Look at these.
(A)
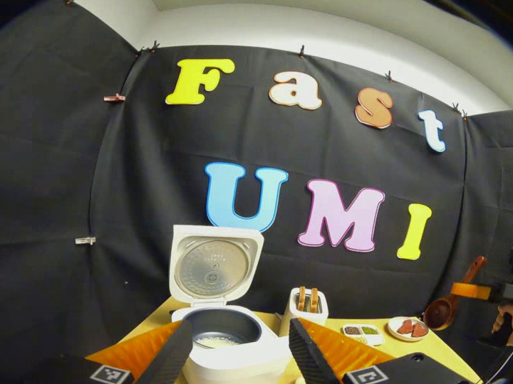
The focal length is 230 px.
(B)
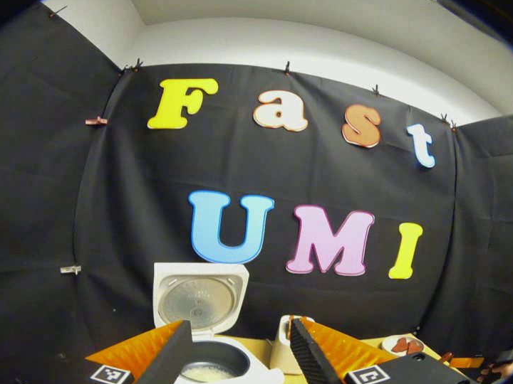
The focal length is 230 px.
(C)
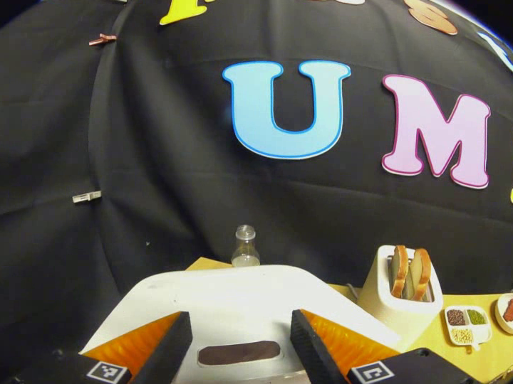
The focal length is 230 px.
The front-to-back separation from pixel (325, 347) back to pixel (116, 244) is 627 mm.
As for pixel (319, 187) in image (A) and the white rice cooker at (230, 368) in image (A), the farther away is pixel (319, 187) in image (A).
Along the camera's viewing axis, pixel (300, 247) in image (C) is 596 mm out.
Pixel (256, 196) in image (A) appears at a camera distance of 893 mm.
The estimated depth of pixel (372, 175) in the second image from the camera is 888 mm.
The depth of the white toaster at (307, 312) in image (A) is 591 mm.
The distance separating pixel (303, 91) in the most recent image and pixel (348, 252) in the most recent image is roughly 485 mm.
